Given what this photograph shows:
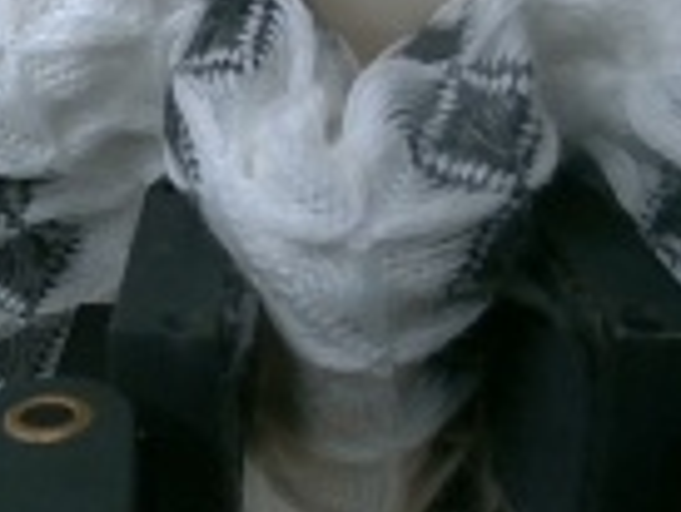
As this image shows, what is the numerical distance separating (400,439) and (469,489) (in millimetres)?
13

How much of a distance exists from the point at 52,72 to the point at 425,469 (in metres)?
0.044

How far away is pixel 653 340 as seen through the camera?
7.2 cm

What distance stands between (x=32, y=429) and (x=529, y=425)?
0.121 ft

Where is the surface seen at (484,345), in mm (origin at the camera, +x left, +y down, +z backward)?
(-11, 7, -90)

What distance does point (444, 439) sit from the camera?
91mm

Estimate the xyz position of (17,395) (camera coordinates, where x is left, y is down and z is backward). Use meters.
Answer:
(0.021, 0.009, -0.071)

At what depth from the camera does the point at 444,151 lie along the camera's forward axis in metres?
0.079

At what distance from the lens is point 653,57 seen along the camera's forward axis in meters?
0.085

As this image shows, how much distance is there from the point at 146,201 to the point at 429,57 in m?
0.027

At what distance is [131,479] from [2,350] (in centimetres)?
3.8

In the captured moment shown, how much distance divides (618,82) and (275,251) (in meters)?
0.031

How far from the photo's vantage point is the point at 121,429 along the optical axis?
0.222ft

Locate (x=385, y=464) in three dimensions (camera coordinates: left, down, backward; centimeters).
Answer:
(-0.3, 1.6, -8.7)

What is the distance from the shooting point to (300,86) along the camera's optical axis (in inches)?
3.30

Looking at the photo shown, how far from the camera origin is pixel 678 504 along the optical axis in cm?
7.6

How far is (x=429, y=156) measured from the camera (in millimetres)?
79

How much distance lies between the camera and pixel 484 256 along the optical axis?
3.22 inches
